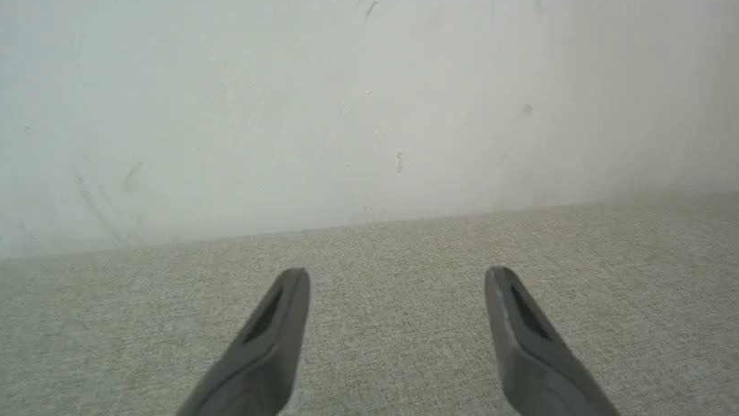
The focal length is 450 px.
Prompt: What depth would a depth sensor at the camera report for the white wall at (290,83)?
Response: 37.6 centimeters

Prompt: Which one is more in the foreground, the surface at (388,348) or the surface at (703,277)?
Response: The surface at (388,348)

Prompt: Tell me the distance from the viewpoint to the surface at (659,370).
Response: 16.5 centimeters

Prompt: Range to the surface at (411,66)?
Response: 38.4 centimeters

